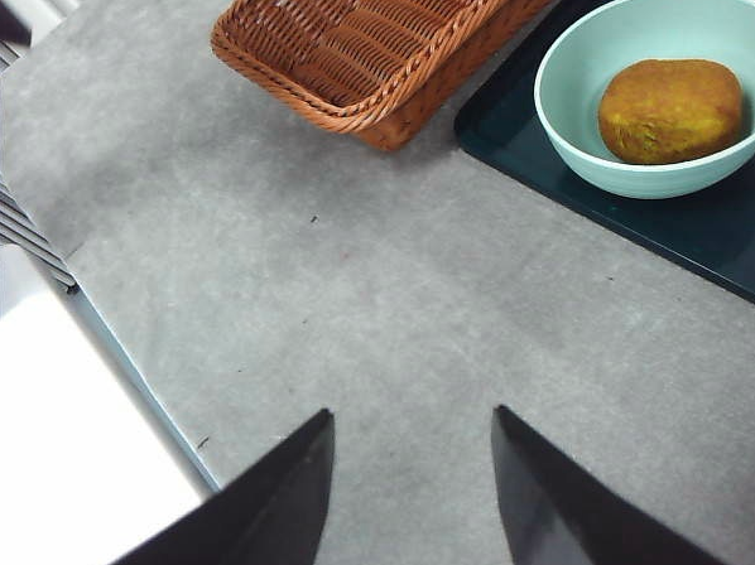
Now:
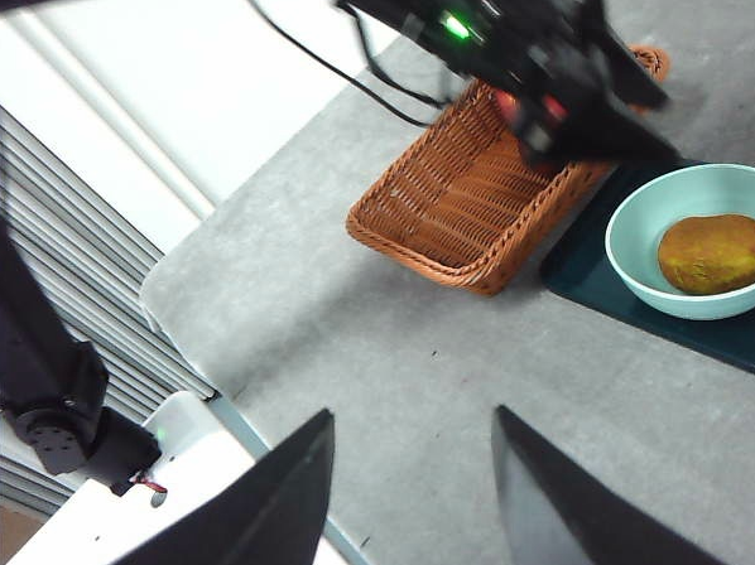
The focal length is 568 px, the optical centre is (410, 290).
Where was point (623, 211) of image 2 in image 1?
[561, 45]
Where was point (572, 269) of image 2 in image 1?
[494, 123]
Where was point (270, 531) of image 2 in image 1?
on the gripper
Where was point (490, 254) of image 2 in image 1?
[386, 90]
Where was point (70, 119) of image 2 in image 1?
out of view
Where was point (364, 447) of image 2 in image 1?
[215, 329]
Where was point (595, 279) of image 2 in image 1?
[522, 141]
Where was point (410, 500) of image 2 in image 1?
[263, 396]
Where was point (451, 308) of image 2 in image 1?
[340, 163]
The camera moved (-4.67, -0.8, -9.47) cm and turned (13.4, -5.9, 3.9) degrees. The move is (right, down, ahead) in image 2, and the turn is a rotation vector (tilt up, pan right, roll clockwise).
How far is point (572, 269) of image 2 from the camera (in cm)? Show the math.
Same point in image 1: (494, 123)
Lens distortion: small
Without the rotation = (494, 123) rotated by (-13.4, 5.9, -3.9) degrees = (543, 251)
Parallax in x = 543 − 572 = -29 px
Pixels from centre = 543 − 410 = 133 px
Depth = (focal length × move right − pixels from centre × move ahead) ÷ parallax = (568 × (-4.67) − 133 × (-9.47)) ÷ (-29) = (-2652.56 − (-1259.51)) ÷ (-29) = -1393.05 ÷ (-29) = 48.0 cm
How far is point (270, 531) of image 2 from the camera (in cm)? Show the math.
Same point in image 1: it moves with the camera, so can't triangulate
Estimated depth ≈ 8.2 cm
